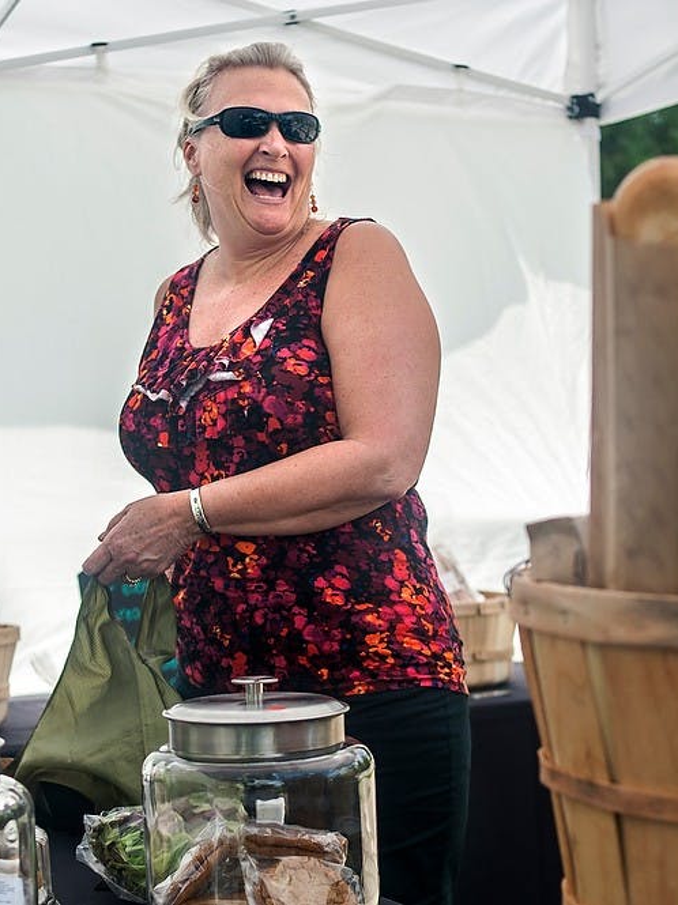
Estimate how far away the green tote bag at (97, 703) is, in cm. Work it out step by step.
Endpoints: (154, 578), (66, 832)
Actual size ≈ 29.6 cm
Size in pixels = √((154 - 66)² + (832 - 578)²) = 269 px
Focal length ≈ 1490 px
Depth = focal length · actual size / size in pixels = 1490 · 29.6 / 269 = 164.0 cm
